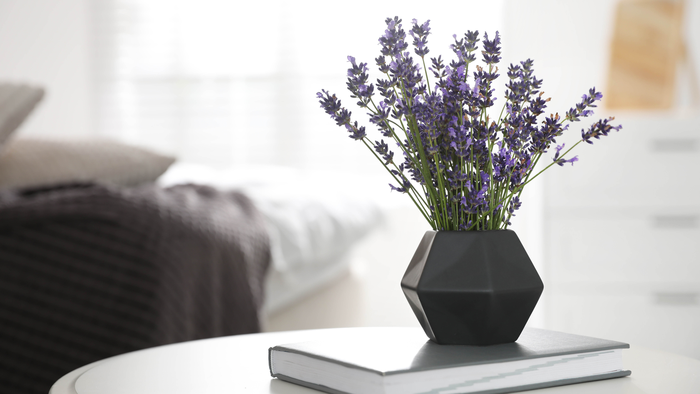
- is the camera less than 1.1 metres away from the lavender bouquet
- yes
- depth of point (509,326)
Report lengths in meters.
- 0.776 metres
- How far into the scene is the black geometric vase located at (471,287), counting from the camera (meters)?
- 0.760 metres
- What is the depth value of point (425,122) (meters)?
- 0.765 metres
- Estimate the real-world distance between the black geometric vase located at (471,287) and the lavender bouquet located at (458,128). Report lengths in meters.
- 0.114 metres
